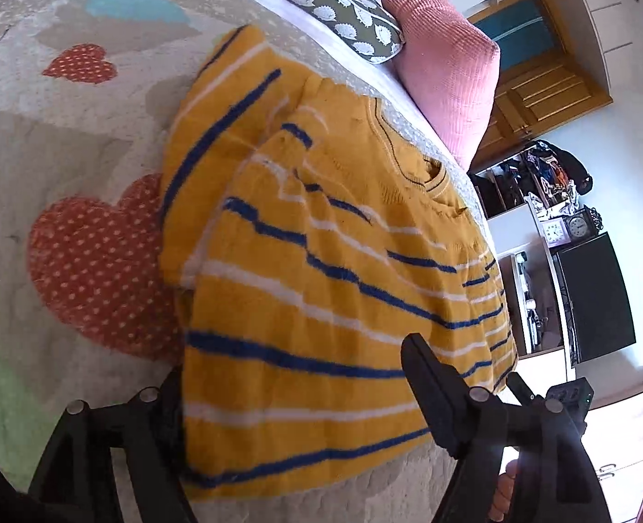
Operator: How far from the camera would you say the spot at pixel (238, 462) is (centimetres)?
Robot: 7.6
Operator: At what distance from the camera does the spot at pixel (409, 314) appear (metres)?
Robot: 0.173
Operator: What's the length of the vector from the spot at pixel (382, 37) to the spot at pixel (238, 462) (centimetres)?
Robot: 57.5
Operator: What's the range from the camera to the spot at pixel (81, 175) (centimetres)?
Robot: 8.6
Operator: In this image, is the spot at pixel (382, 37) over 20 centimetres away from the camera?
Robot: Yes.
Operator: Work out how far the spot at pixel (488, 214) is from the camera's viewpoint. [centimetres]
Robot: 187.0
